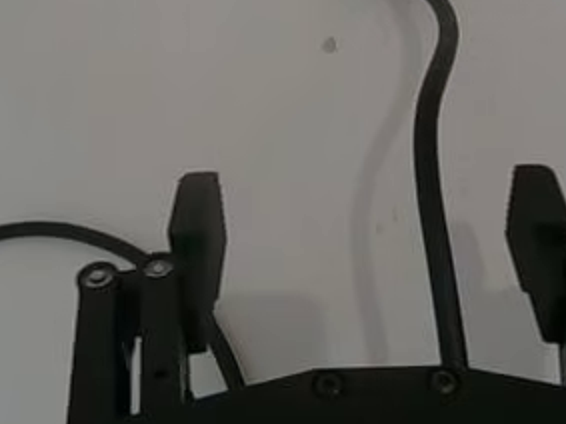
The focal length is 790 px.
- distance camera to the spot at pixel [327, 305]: 21.5 centimeters
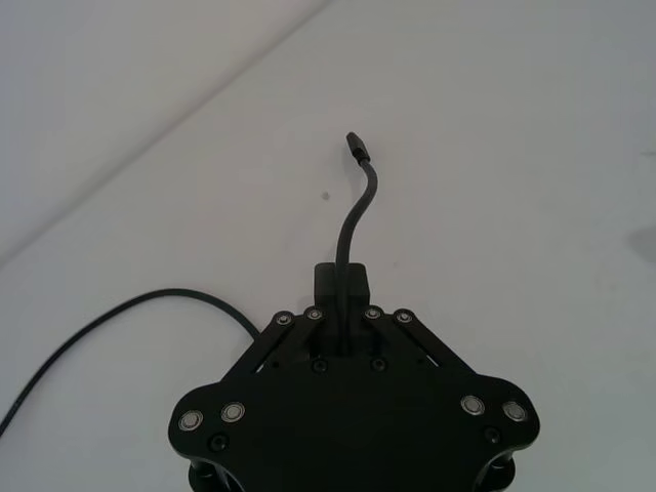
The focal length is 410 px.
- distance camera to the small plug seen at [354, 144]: 24.6 centimeters
